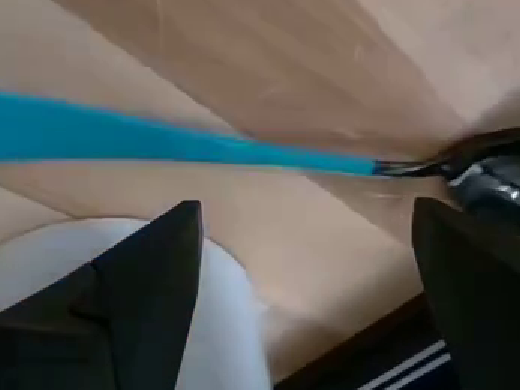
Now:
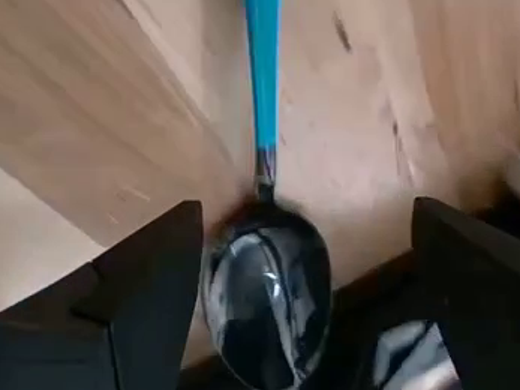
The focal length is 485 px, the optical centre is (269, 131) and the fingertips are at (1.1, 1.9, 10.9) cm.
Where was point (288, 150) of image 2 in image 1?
[483, 64]
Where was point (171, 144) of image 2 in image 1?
[372, 80]
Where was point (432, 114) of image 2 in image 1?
out of view
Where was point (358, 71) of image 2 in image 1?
out of view
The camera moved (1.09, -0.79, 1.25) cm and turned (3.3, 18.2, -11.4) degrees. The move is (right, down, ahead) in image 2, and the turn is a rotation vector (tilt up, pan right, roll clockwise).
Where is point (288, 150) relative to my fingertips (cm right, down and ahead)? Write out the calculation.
In image 1: (483, 64)
Lens distortion: small
With the camera's turn undone = (483, 64) rotated by (-3.3, -18.2, 11.4) degrees = (322, 122)
Shift in x = 322 - 288 = 34 px
Pixels from centre = 322 - 269 = 53 px
Depth = (focal length * move right - pixels from centre * move ahead) / shift = (485 * 1.09 - 53 * 1.25) / 34 = (528.65 - 66.25) / 34 = 462.4 / 34 = 13.6 cm
Right of the camera = (x - centre x) * depth / focal length = (288 - 269) * 13.6 / 485 = 0.5 cm
Down from the camera = (y - centre y) * depth / focal length = (150 - 131) * 13.6 / 485 = 0.5 cm
From the fingertips = (right, down, depth) - fingertips = (0.5, 0.5, 13.6) - (1.1, 1.9, 10.9) = (-0.6, -1.4, 2.7) cm
Between the fingers? no
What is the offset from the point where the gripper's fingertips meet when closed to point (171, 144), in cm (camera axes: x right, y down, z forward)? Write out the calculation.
In image 1: (372, 80)
Lens distortion: small
With the camera's turn undone = (372, 80) rotated by (-3.3, -18.2, 11.4) degrees = (222, 115)
Shift in x = 222 - 171 = 51 px
Pixels from centre = 222 - 269 = -47 px
Depth = (focal length * move right - pixels from centre * move ahead) / shift = (485 * 1.09 - (-47) * 1.25) / 51 = (528.65 - (-58.75)) / 51 = 587.4 / 51 = 11.5 cm
Right of the camera = (x - centre x) * depth / focal length = (171 - 269) * 11.5 / 485 = -2.3 cm
Down from the camera = (y - centre y) * depth / focal length = (144 - 131) * 11.5 / 485 = 0.3 cm
From the fingertips = (right, down, depth) - fingertips = (-2.3, 0.3, 11.5) - (1.1, 1.9, 10.9) = (-3.4, -1.6, 0.6) cm
Between the fingers? maybe
